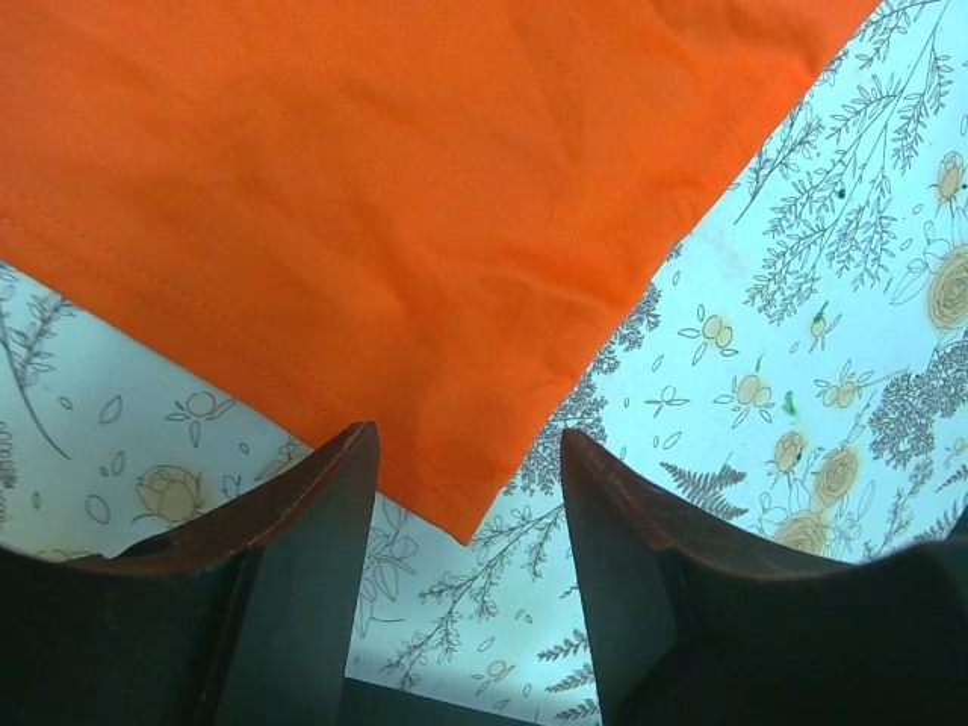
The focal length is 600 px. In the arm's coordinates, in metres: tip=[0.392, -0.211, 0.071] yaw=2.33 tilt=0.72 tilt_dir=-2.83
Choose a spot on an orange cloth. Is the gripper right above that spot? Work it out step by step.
Orange cloth: pixel (387, 212)
Spot straight below the gripper: (418, 392)
Gap right in the picture ≈ -0.007 m
Gap up in the picture ≈ 0.056 m
Picture right, in the arm's axes = (cos(yaw), sin(yaw)) = (cos(2.33), sin(2.33)) = (-0.688, 0.725)
Picture up, in the arm's axes = (-sin(yaw), cos(yaw)) = (-0.725, -0.688)
Move = gap right × picture right + gap up × picture up = -0.007 × (-0.688, 0.725) + 0.056 × (-0.725, -0.688) = (-0.036, -0.044) m
Target = tip + move = (0.392, -0.211) + (-0.036, -0.044) = (0.356, -0.255) m
Distance to move = √((-0.036)² + (-0.044)²) = 0.057 m
Lined up (within 0.02 m)? 0.057 ≥ 0.02, so no
